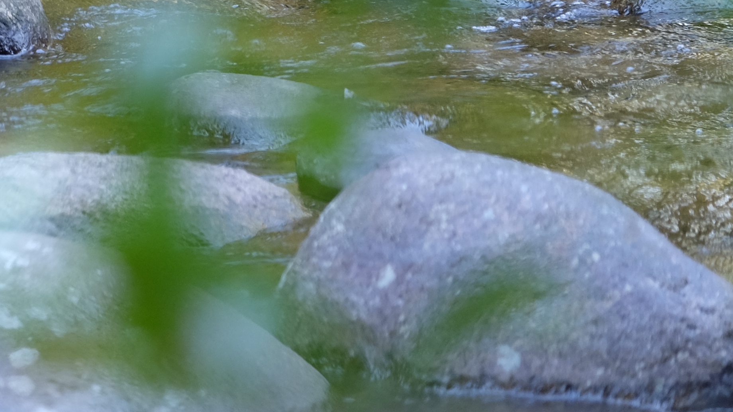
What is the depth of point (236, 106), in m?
16.443
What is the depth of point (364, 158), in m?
17.233
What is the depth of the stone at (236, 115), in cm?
1650.0
